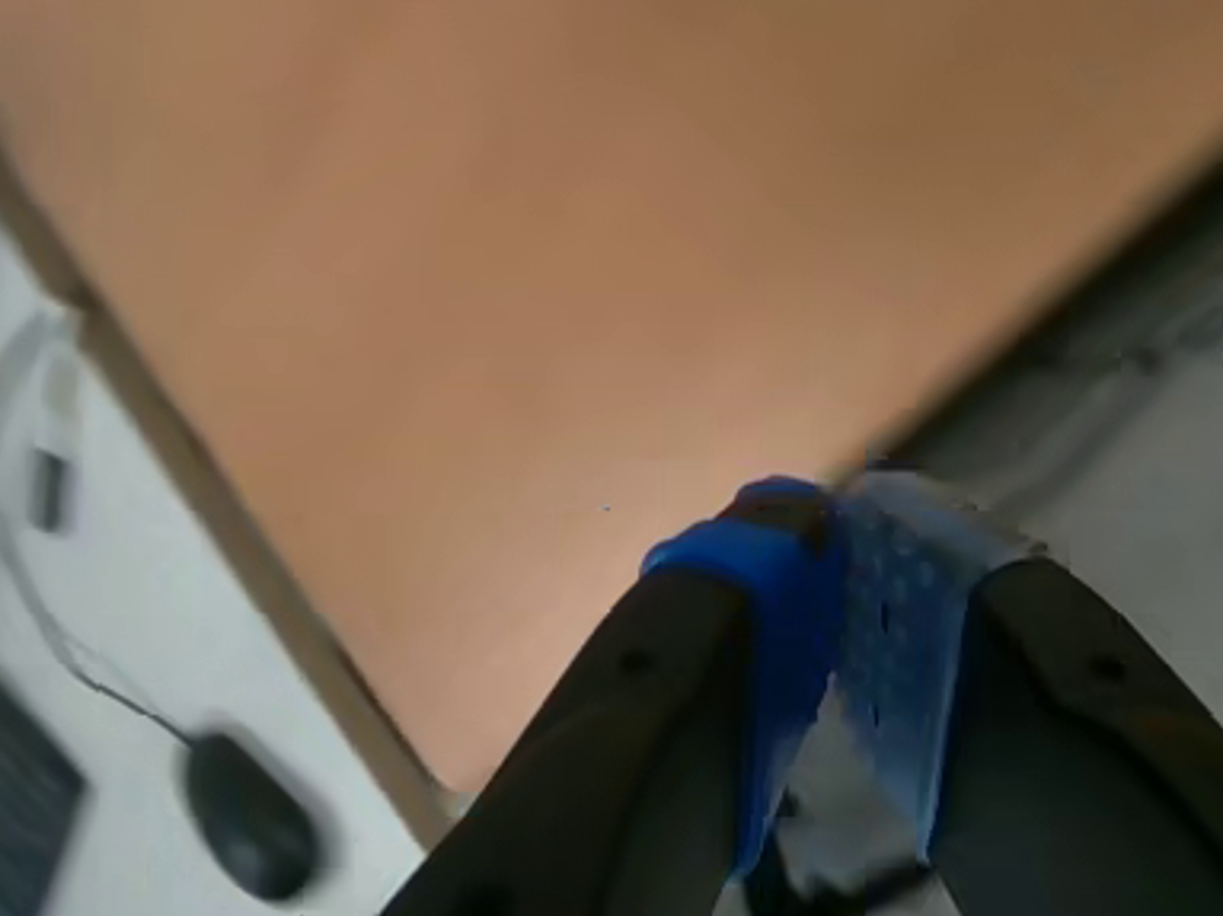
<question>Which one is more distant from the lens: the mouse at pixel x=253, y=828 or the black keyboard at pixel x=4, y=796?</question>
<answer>black keyboard</answer>
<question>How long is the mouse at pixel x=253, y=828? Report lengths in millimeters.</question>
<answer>89</answer>
